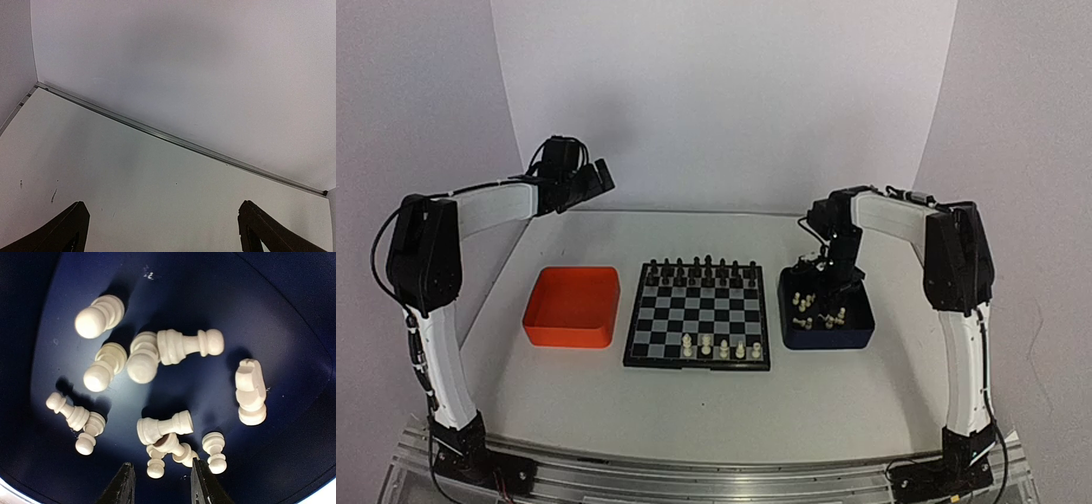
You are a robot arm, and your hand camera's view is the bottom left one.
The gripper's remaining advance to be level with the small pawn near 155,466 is 0.9 cm.
